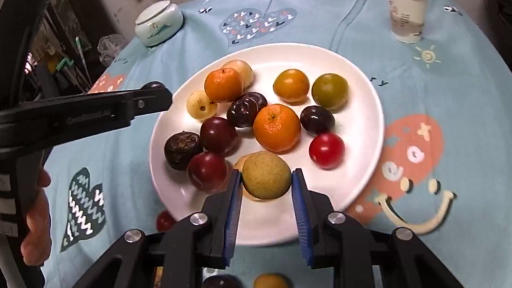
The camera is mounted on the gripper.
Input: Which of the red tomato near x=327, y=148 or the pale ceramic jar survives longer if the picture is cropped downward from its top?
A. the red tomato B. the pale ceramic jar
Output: A
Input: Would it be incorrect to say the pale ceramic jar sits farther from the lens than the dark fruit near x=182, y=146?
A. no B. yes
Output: A
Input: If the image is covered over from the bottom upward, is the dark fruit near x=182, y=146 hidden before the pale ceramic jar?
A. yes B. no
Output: A
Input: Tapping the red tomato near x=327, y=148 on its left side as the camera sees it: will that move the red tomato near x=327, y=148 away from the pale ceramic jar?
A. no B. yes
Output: B
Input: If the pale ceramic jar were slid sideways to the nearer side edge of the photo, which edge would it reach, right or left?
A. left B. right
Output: A
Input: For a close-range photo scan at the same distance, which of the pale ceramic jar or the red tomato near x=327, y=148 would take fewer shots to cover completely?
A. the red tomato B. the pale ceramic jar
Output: A
